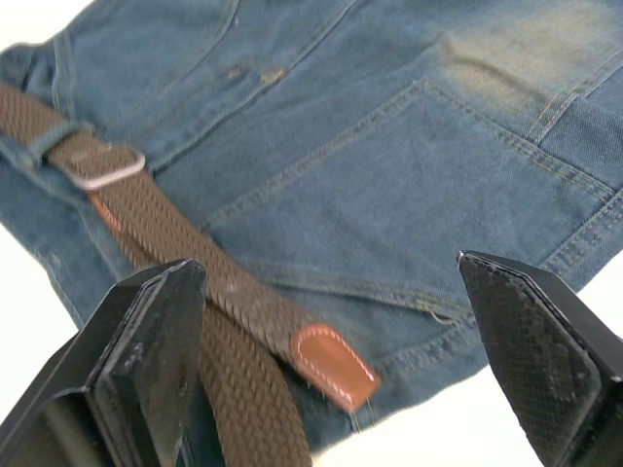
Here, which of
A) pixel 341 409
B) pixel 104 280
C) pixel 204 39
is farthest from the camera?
pixel 204 39

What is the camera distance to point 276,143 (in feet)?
0.85

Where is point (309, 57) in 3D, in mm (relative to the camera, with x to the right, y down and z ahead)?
(-3, -134, 298)

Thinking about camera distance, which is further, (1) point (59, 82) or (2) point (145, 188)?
(1) point (59, 82)

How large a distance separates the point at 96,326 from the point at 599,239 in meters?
0.24

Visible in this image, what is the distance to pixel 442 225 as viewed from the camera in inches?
8.56

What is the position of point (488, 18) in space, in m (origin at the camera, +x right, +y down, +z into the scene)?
(0.141, -0.169, 0.303)

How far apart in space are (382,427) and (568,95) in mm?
246

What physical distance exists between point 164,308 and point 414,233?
0.550 feet

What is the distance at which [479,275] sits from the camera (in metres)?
0.09

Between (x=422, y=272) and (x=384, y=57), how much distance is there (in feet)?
0.58

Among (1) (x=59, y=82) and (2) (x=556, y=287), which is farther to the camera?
(1) (x=59, y=82)

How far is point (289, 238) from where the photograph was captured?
21.8 centimetres

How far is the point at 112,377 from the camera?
56 millimetres

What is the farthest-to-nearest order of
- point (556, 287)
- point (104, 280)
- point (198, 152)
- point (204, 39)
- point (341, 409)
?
point (204, 39) → point (198, 152) → point (104, 280) → point (341, 409) → point (556, 287)

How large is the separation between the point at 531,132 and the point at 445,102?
0.06 meters

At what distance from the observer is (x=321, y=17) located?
0.32 meters

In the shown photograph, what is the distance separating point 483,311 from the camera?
0.09m

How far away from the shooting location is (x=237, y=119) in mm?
271

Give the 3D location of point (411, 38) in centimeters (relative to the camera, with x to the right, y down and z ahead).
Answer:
(7.7, -14.9, 29.6)

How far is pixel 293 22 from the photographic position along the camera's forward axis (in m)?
0.32

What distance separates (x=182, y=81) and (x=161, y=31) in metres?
0.08
